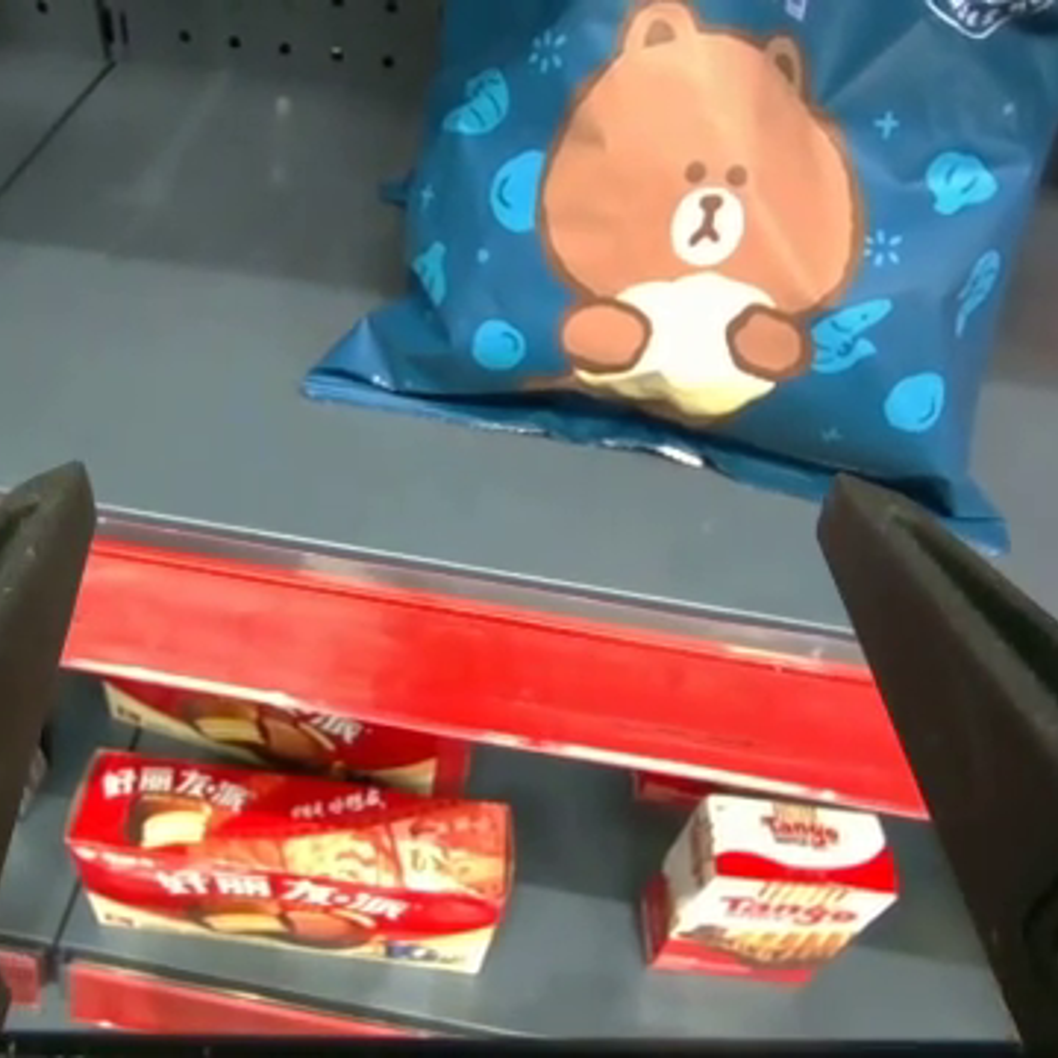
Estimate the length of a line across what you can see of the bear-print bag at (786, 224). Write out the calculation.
True size ≈ 16.7 cm
Edges: (422, 158), (1006, 265)
Size in pixels = sqrt((1006 - 422)^2 + (265 - 158)^2) = 594 px
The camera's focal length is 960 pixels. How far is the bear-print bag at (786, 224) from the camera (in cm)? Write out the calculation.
Distance = focal length * true size / size in pixels = 960 * 16.7 / 594 = 27.0 cm
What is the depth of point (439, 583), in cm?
26.8
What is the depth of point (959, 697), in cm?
9.2
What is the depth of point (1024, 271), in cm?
40.7
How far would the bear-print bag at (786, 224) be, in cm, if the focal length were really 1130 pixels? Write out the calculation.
Distance = focal length * true size / size in pixels = 1130 * 16.7 / 594 = 31.8 cm
